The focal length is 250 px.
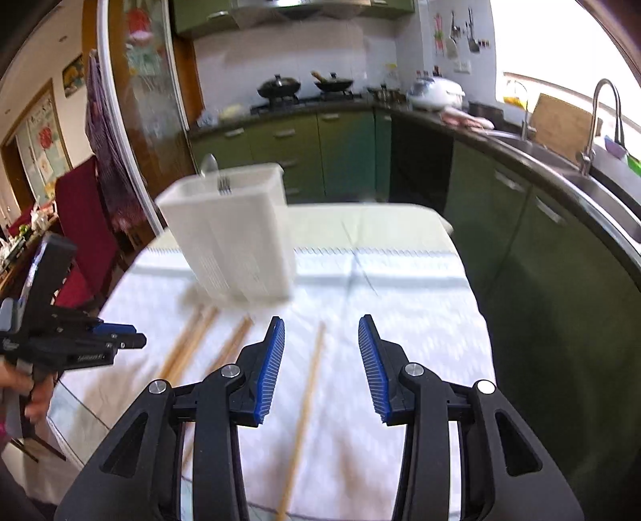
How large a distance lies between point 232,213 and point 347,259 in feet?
0.611

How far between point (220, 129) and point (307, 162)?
647mm

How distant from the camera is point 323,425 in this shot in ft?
0.625

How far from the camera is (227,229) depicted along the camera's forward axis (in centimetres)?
23.7

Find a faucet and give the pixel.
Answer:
[595, 119]

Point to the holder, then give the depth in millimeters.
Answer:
[232, 241], 248 millimeters

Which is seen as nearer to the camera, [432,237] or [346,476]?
[346,476]

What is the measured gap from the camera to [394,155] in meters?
1.340

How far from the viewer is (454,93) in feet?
3.201

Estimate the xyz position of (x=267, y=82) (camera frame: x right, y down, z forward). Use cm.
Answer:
(-36.3, -129.6, 137.5)

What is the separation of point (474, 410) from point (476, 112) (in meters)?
1.277

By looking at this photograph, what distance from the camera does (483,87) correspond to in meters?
0.926

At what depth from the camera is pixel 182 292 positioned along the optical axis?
0.339 metres

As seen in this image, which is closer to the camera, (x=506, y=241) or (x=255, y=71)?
(x=506, y=241)

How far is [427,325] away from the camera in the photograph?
0.257 metres

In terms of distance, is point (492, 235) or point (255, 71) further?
point (255, 71)

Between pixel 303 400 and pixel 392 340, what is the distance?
0.370 ft

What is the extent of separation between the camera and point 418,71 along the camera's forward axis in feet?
4.244

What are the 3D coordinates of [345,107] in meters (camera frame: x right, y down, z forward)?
(0.182, -1.045, 1.396)

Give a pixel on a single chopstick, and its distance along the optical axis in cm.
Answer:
(309, 385), 22.3 cm
